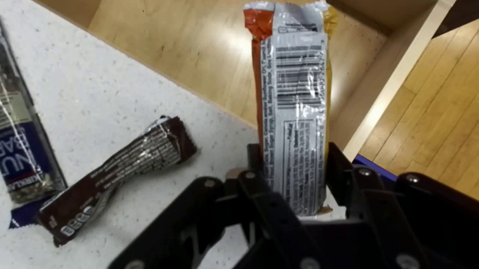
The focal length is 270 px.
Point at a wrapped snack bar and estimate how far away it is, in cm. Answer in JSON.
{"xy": [293, 82], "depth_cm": 13.9}
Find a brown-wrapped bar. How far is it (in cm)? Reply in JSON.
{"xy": [123, 172], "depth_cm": 17.5}
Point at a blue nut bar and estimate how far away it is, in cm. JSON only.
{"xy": [20, 138], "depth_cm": 19.9}
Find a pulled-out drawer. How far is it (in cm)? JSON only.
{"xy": [179, 45], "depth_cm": 35.2}
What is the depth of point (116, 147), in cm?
20.9
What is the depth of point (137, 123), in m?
0.206
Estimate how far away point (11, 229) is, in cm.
22.4
